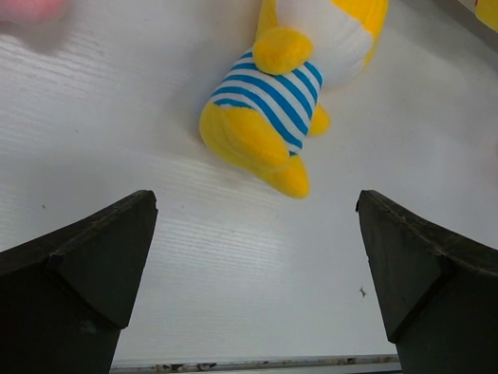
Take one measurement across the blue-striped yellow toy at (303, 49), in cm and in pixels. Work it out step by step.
True size: about 8.4 cm
Edge pixels: (258, 27), (355, 76)
Size in the image = sqrt((355 - 258)^2 + (76 - 27)^2) = 109 px
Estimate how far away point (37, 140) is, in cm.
23.6
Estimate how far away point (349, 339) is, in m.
0.40
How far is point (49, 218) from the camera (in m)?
0.24
